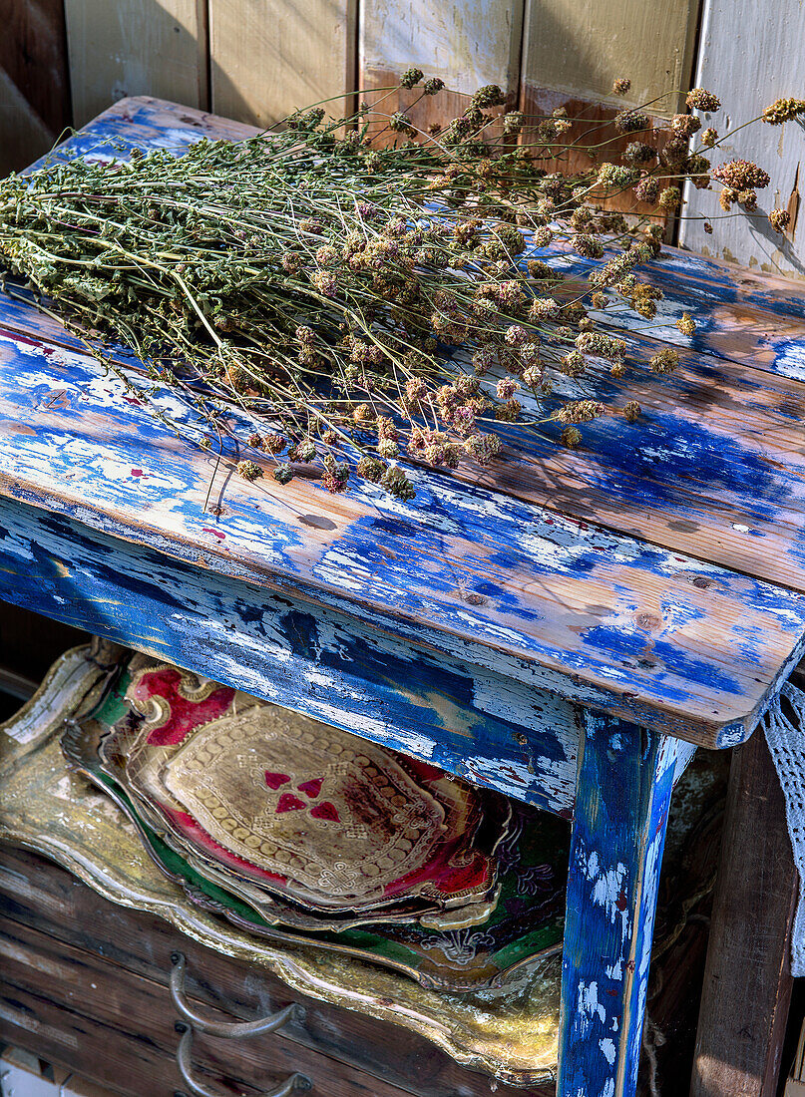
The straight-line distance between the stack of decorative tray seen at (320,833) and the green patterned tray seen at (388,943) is 10cm.
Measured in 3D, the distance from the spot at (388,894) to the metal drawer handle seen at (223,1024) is 16cm.
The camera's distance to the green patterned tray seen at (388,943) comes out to 107cm.
